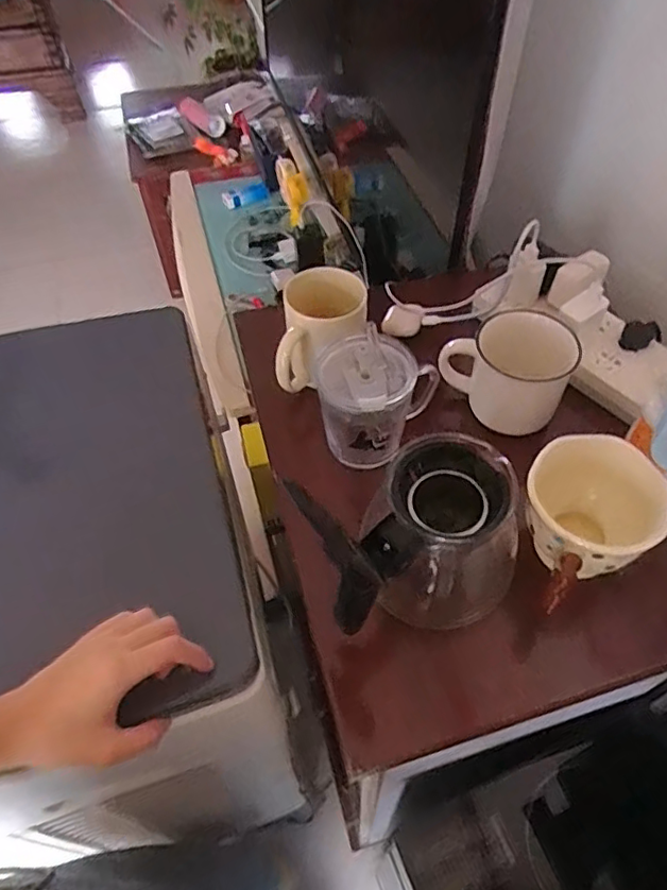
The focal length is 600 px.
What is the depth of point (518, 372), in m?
0.54
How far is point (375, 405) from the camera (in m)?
0.49
